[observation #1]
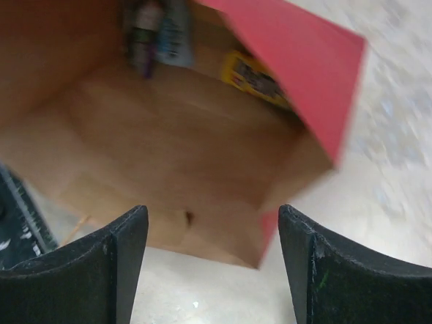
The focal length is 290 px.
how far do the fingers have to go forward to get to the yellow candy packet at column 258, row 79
254 millimeters forward.
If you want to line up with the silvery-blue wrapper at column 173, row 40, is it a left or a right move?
I'd say left.
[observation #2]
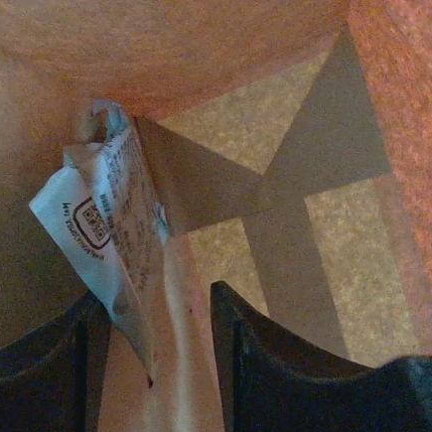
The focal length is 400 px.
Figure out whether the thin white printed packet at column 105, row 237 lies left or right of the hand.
I'm going with left.
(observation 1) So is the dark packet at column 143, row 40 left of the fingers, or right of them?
Looks like left.
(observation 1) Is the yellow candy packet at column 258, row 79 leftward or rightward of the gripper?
Right, that's it.
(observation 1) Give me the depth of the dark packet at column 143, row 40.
373 millimeters, roughly.
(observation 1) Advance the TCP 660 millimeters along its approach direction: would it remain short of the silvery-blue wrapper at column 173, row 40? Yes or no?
No
